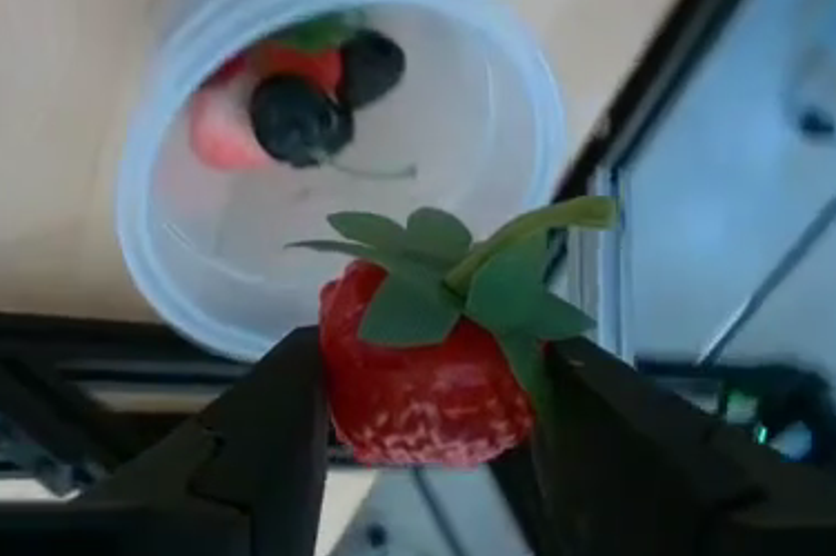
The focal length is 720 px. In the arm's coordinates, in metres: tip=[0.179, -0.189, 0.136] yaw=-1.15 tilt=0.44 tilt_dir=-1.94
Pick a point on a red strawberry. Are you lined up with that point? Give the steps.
Red strawberry: pixel (419, 388)
Spot straight below the gripper: (408, 355)
Gap right in the image ≈ -0.006 m
Gap up in the image ≈ 0.011 m, ignoring height (the point only appears below the landing spot because of the viewpoint)
Image right, in the arm's axes = (cos(yaw), sin(yaw)) = (cos(-1.15), sin(-1.15)) = (0.408, -0.913)
Image up, in the arm's axes = (-sin(yaw), cos(yaw)) = (0.913, 0.408)
Move = gap right * image right + gap up * image up = -0.006 * (0.408, -0.913) + 0.011 * (0.913, 0.408) = (0.008, 0.010) m
Target = tip + move = (0.179, -0.189) + (0.008, 0.010) = (0.187, -0.179) m
Distance to move = sqrt(0.008^2 + 0.010^2) = 0.013 m
Lined up (within 0.02 m)? 0.013 < 0.02, so yes
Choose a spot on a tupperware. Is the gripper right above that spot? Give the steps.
Tupperware: pixel (452, 134)
Spot straight below the gripper: (408, 355)
Gap right in the image ≈ 0.083 m
Gap up in the image ≈ -0.059 m, ignoring height (the point only appears above the landing spot because of the viewpoint)
Image right, in the arm's axes = (cos(yaw), sin(yaw)) = (cos(-1.15), sin(-1.15)) = (0.408, -0.913)
Image up, in the arm's axes = (-sin(yaw), cos(yaw)) = (0.913, 0.408)
Move = gap right * image right + gap up * image up = 0.083 * (0.408, -0.913) + (-0.059) * (0.913, 0.408) = (-0.020, -0.100) m
Target = tip + move = (0.179, -0.189) + (-0.020, -0.100) = (0.159, -0.289) m
Distance to move = sqrt((-0.020)^2 + (-0.100)^2) = 0.102 m
Lined up (within 0.02 m)? 0.102 >= 0.02, so no
